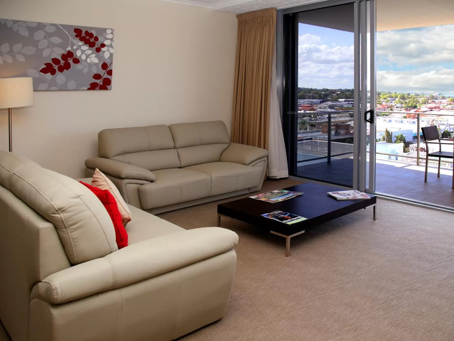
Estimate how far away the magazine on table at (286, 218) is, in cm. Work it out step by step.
Edge pixels: (261, 215), (306, 218)
Actual span ~ 38.0 cm
Span in the image = sqrt((306 - 261)**2 + (218 - 215)**2) = 45 px
Focal length ~ 460 px
Distance from the camera = focal length * actual span / span in the image = 460 * 38.0 / 45 = 388.4 cm
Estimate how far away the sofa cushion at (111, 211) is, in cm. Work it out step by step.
Edge pixels: (81, 181), (121, 248)
Actual span ~ 43.2 cm
Span in the image = sqrt((121 - 81)**2 + (248 - 181)**2) = 78 px
Distance from the camera = focal length * actual span / span in the image = 460 * 43.2 / 78 = 254.8 cm
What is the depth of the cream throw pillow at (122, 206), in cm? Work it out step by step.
Edge pixels: (93, 173), (131, 220)
Actual span ~ 41.4 cm
Span in the image = sqrt((131 - 93)**2 + (220 - 173)**2) = 60 px
Distance from the camera = focal length * actual span / span in the image = 460 * 41.4 / 60 = 317.4 cm
